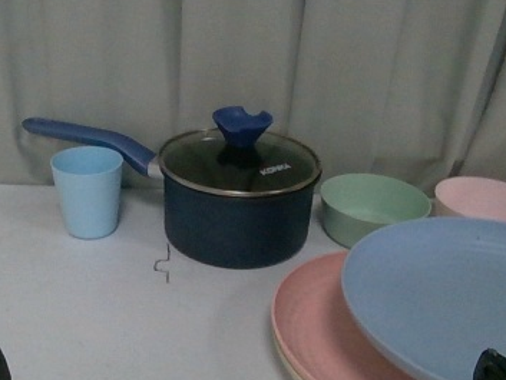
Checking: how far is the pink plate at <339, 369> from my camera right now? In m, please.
0.446 m
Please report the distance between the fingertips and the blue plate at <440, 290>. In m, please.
0.434 m
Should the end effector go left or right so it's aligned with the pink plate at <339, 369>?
right
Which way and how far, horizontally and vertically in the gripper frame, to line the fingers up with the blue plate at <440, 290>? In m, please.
0.213 m right and 0.211 m down
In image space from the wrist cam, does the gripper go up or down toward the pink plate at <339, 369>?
down
